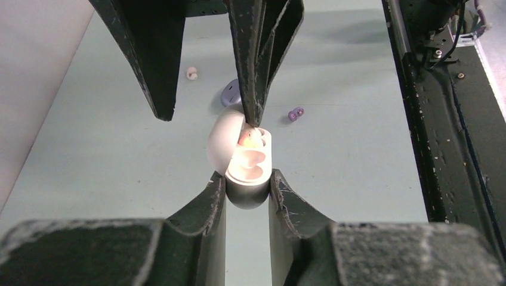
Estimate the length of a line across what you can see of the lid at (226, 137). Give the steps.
Physical size: about 1.5 cm
Opposite edges: (211, 131), (237, 142)
Size in pixels = sqrt((237 - 211)^2 + (142 - 131)^2) = 28 px
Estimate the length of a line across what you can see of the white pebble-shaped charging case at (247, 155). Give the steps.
Physical size: about 3.3 cm
Opposite edges: (208, 157), (271, 155)
Size in pixels = sqrt((271 - 208)^2 + (157 - 155)^2) = 63 px
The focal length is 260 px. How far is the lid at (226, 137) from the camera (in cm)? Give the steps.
Distance = focal length * physical size / size in pixels = 260 * 1.5 / 28 = 13.9 cm
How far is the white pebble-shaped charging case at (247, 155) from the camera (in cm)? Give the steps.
Distance = focal length * physical size / size in pixels = 260 * 3.3 / 63 = 13.6 cm
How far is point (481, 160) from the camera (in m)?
0.382
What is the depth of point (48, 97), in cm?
54.7
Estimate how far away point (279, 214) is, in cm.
9.1
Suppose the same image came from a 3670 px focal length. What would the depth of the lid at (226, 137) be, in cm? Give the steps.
Distance = focal length * physical size / size in pixels = 3670 * 1.5 / 28 = 196.6 cm
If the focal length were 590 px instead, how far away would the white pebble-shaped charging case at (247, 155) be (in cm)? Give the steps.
Distance = focal length * physical size / size in pixels = 590 * 3.3 / 63 = 30.9 cm
